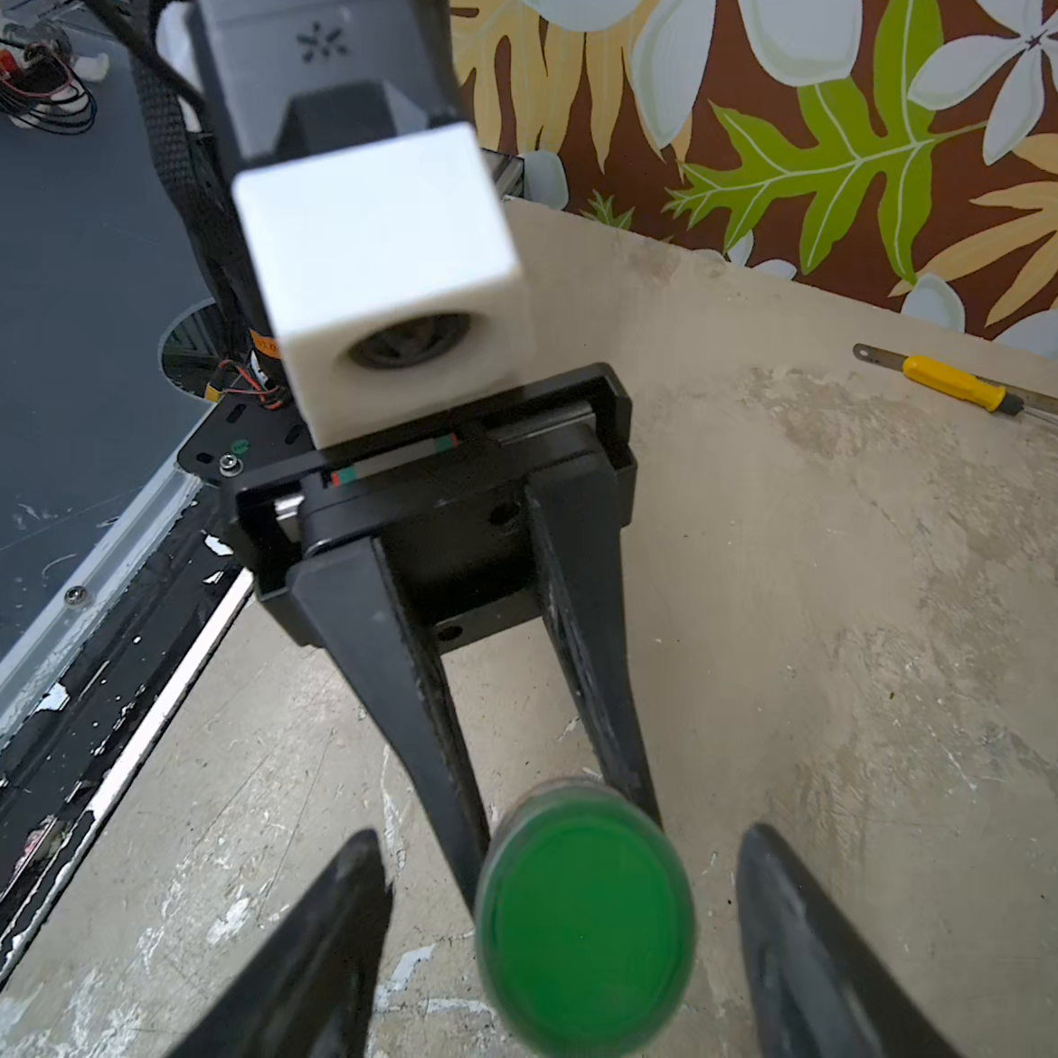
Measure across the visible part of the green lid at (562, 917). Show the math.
Real size: about 3.2 cm
Edges: (476, 917), (693, 917)
Apparent size = 693 - 476 = 217 px
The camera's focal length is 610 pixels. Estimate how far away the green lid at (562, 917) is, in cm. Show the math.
Distance = focal length * real size / apparent size = 610 * 3.2 / 217 = 9.0 cm
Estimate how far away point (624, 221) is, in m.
0.600
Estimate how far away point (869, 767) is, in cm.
32.7
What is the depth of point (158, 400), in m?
0.398
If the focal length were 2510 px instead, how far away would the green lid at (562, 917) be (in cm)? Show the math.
Distance = focal length * real size / apparent size = 2510 * 3.2 / 217 = 37.0 cm
